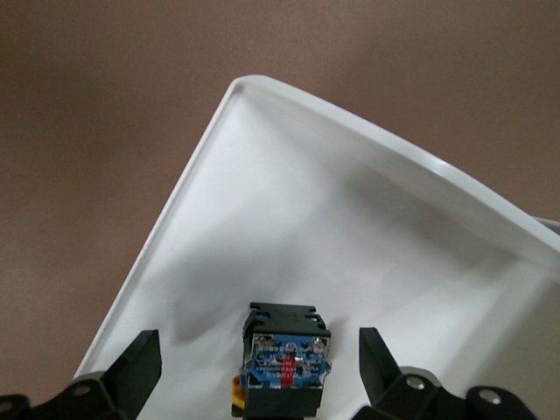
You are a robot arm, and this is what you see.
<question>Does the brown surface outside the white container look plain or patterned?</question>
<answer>It looks mostly plain, with no bold pattern.</answer>
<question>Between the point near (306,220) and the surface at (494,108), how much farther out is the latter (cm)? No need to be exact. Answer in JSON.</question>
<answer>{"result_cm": 15}</answer>
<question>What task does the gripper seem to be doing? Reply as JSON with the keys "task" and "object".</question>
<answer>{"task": "picking up or placing an object in a white container", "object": "small black device with a clear section showing blue and red parts"}</answer>
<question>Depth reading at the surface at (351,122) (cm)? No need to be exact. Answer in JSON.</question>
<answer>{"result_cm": 11}</answer>
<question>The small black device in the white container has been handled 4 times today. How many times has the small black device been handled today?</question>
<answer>It has been handled 4 times today.</answer>
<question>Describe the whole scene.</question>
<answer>A white tray or bin with raised edges sits on a plain brown surface. Inside it, near the bottom of the view, is a small black device with a clear section showing blue and red parts, and a bit of yellow at its side. Two black gripper fingers reach in from the lower left and lower right.</answer>
